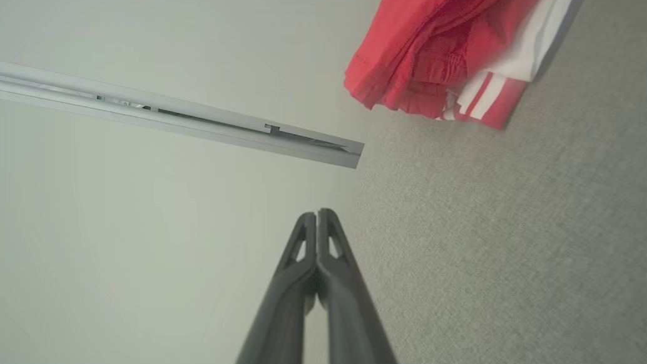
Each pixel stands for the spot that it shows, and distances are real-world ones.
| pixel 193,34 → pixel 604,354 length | 73.5 centimeters |
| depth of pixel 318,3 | 63.9 centimeters |
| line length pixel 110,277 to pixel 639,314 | 100.0 centimeters |
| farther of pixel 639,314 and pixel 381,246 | pixel 381,246 |
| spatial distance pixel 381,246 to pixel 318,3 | 54.6 centimeters |
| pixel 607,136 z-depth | 13.9 centimeters |
